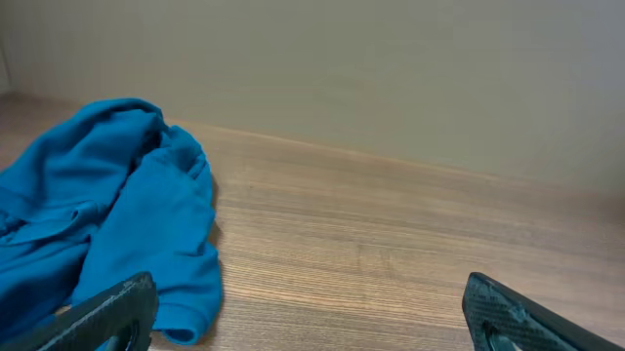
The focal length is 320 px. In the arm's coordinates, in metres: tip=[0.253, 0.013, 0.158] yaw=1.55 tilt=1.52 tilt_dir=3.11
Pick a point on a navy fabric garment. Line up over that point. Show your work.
Navy fabric garment: pixel (107, 214)
Spot straight below the gripper: below the picture
Error right in the picture ≈ -0.170 m
Error up in the picture ≈ 0.174 m
Picture right, in the arm's axes = (cos(yaw), sin(yaw)) = (cos(1.55), sin(1.55)) = (0.021, 1.000)
Picture up, in the arm's axes = (-sin(yaw), cos(yaw)) = (-1.000, 0.021)
Move = error right × picture right + error up × picture up = -0.170 × (0.021, 1.000) + 0.174 × (-1.000, 0.021) = (-0.178, -0.166) m
New position = tip + move = (0.253, 0.013) + (-0.178, -0.166) = (0.075, -0.153) m
Distance to move = √((-0.178)² + (-0.166)²) = 0.243 m
Lined up before the move (within 0.02 m)? 0.243 ≥ 0.02, so no
